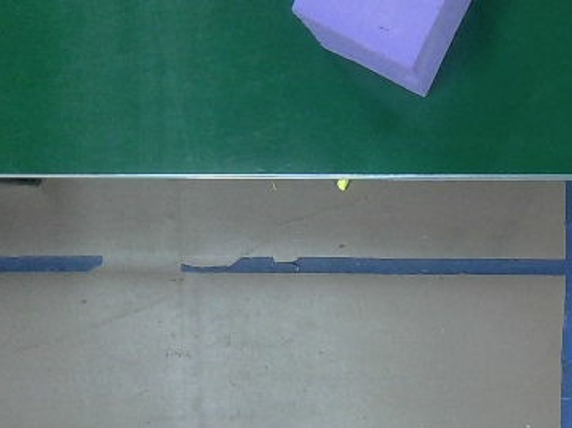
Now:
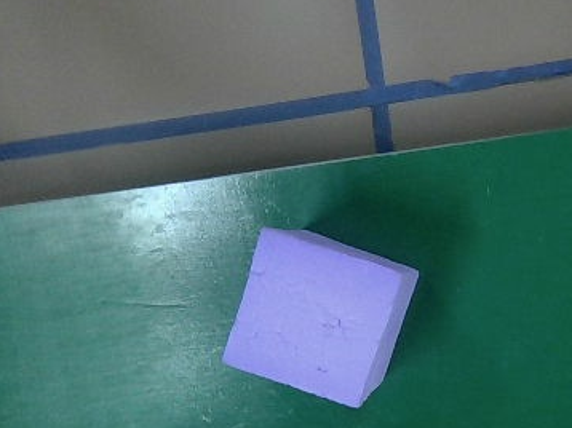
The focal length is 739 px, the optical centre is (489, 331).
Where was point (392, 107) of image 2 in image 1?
out of view
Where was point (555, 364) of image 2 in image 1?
out of view
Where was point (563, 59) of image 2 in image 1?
out of view
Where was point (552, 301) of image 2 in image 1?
out of view
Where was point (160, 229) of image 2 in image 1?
out of view
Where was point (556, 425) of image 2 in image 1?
out of view
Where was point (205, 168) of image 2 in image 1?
out of view
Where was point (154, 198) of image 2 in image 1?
out of view
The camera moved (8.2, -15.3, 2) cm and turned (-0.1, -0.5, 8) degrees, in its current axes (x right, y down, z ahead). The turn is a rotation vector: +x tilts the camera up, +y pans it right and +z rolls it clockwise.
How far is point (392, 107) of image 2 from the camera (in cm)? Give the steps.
Match in image 1: out of view, so can't triangulate
Depth by eye ≈ 41.9 cm
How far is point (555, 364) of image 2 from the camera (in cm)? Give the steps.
Match in image 1: out of view, so can't triangulate
Depth by eye ≈ 35.8 cm
